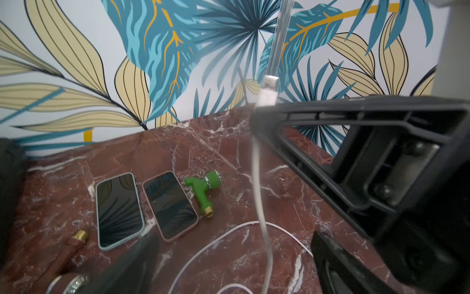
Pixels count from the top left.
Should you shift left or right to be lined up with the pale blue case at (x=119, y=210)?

left

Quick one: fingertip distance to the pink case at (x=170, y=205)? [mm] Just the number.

302

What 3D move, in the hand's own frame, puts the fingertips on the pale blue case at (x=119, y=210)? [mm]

232 left, 170 down, 179 forward

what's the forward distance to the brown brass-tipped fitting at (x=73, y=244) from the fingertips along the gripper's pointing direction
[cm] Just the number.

11.1

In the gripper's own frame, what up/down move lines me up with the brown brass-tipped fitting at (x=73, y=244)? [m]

0.171 down

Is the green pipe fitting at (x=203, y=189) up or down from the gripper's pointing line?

down

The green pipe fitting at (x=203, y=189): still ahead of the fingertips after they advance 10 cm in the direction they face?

yep

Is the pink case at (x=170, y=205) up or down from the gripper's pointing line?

down

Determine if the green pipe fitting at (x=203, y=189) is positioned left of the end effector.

yep

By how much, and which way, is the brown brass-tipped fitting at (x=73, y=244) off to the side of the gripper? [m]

0.268 left

